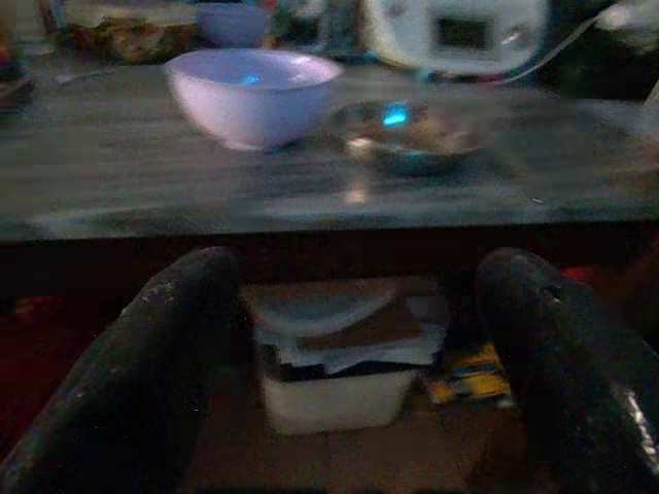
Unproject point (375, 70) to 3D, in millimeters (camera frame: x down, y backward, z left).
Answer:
(-278, -659, -66)

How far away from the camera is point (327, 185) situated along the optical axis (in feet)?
1.050

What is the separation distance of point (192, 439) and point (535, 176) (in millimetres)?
381

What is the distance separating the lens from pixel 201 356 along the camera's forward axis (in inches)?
2.95

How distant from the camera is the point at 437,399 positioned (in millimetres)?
887

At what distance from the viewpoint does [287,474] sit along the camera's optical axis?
79.7 cm

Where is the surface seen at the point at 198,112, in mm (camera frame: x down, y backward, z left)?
(-104, -323, 104)

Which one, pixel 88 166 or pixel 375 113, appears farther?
pixel 375 113

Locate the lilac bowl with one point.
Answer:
[253,93]

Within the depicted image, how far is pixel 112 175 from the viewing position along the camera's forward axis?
0.993 ft

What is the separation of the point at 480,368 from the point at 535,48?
1.890 feet

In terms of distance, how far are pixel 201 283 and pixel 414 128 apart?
36.6 centimetres

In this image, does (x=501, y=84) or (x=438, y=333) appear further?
(x=438, y=333)

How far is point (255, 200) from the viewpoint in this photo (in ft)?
0.958

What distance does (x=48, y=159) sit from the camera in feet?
1.034

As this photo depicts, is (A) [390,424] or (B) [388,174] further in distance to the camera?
(A) [390,424]

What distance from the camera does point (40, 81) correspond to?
1.525ft

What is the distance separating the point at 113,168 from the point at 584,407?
33.0cm
